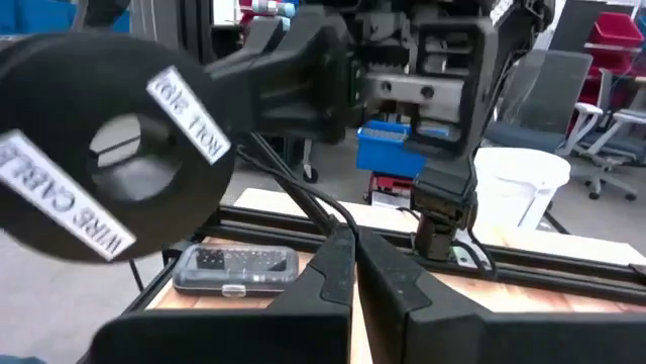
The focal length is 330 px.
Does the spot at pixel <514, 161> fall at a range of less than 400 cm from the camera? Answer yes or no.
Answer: Yes.
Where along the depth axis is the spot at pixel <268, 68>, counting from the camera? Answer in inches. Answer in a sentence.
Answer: The spot at pixel <268, 68> appears at a camera distance of 5.6 in.
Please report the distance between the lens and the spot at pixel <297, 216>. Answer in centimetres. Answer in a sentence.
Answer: In this image, the depth of the spot at pixel <297, 216> is roughly 56.0 cm.
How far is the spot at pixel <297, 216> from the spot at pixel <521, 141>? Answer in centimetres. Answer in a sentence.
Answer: The segment joining the spot at pixel <297, 216> and the spot at pixel <521, 141> has a length of 224.8 cm.
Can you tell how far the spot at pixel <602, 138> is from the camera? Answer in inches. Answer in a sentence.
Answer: In camera coordinates, the spot at pixel <602, 138> has a depth of 105.4 in.
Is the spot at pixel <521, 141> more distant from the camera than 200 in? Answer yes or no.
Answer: No.
